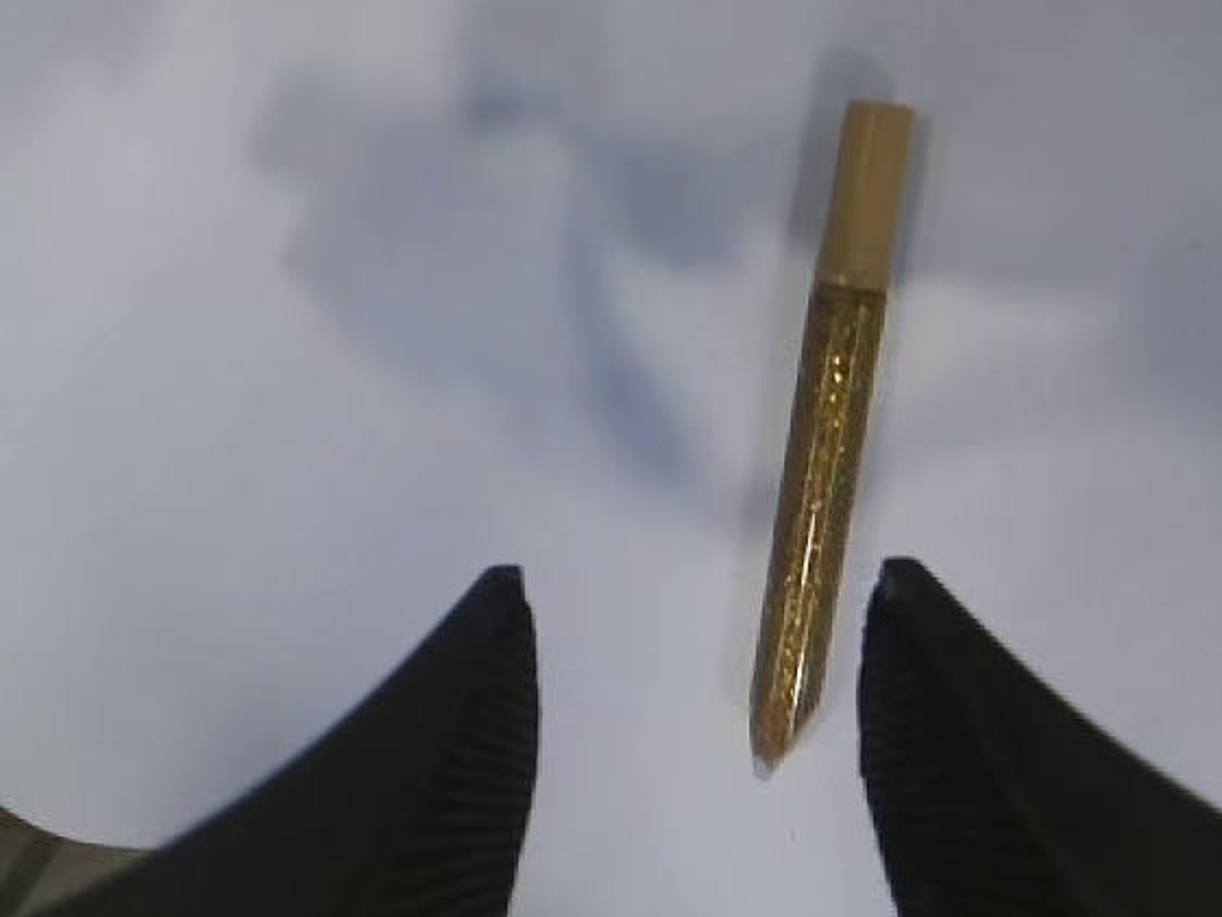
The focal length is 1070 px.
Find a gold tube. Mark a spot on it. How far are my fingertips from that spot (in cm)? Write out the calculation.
Where the fingertips would meet: at (691, 593), depth ~ 12.1 cm
Gold tube: at (839, 332), depth ~ 19.3 cm
Forward = object depth - fingertip depth = 19.3 - 12.1 = 7.2 cm
Right of the fingertips ~ 2.6 cm
Down from the fingertips ~ -3.2 cm
Total distance = sqrt(forward**2 + right**2 + down**2) = sqrt(7.2**2 + 2.6**2 + (-3.2)**2) = 8.3 cm
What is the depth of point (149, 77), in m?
0.223
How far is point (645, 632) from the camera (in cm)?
22.6
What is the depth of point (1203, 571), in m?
0.202
